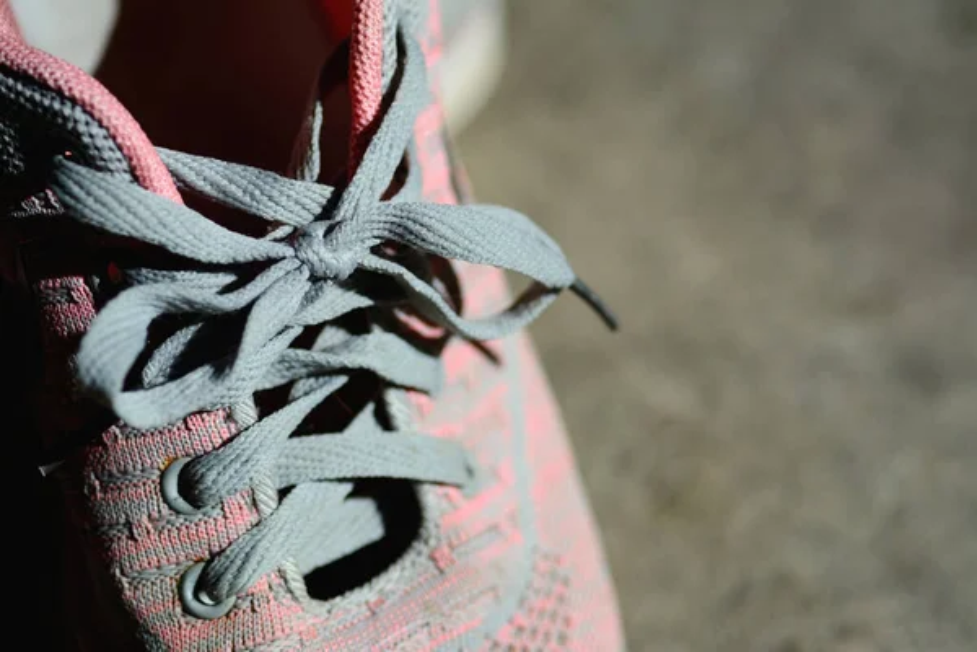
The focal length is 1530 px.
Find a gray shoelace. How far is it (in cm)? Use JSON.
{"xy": [277, 317], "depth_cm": 27.2}
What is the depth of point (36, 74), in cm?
25.9
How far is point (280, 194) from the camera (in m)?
0.28
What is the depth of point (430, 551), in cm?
29.6
